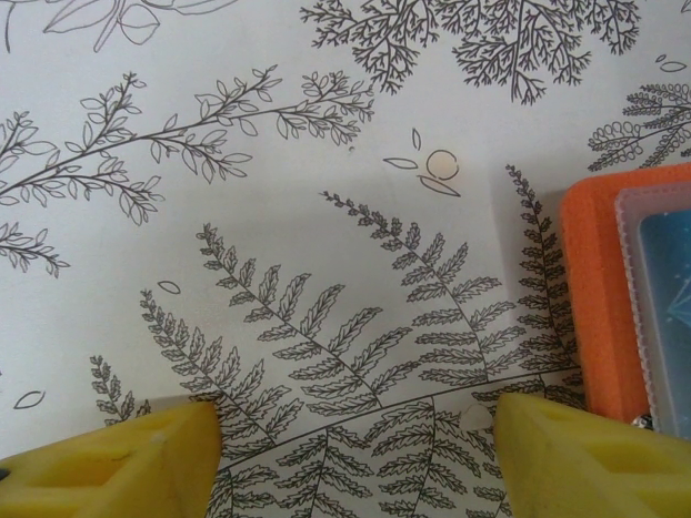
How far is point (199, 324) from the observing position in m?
0.10

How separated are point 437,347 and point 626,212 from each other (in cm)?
4.8

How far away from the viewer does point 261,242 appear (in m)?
0.10

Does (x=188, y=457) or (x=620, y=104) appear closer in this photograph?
(x=188, y=457)

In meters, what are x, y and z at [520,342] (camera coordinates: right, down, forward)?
(0.040, 0.019, 0.098)

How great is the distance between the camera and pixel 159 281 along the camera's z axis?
0.10 m

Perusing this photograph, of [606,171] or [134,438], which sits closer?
[134,438]

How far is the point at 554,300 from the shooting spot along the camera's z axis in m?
0.10

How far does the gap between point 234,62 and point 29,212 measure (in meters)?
0.06

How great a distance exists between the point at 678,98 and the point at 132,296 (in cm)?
13.7

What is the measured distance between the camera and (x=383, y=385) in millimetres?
97

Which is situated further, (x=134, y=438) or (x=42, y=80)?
(x=42, y=80)

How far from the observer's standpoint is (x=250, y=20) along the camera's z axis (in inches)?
4.03

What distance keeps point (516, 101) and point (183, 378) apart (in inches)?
3.94

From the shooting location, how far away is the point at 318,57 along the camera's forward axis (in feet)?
0.33

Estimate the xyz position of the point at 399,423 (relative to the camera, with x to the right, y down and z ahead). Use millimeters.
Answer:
(12, 37, 96)

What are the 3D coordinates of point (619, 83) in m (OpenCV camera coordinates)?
(0.066, -0.042, 0.103)

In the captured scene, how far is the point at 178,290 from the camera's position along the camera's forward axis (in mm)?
97

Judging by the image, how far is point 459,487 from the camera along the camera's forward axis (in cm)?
9.5

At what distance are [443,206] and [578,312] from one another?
0.122ft

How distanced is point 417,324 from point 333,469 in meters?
0.04
